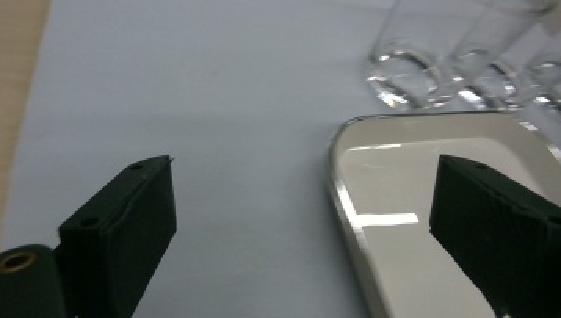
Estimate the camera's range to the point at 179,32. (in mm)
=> 215 mm
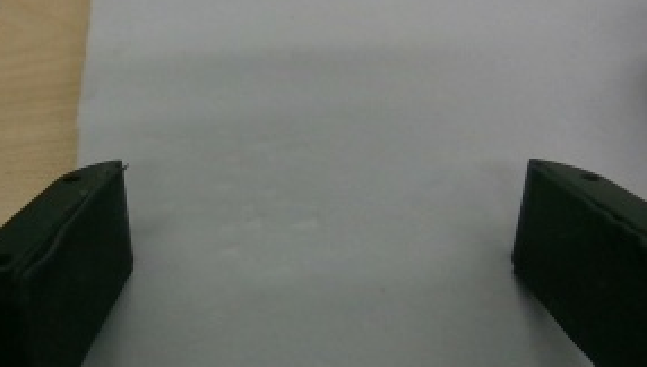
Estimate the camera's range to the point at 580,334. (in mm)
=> 79 mm
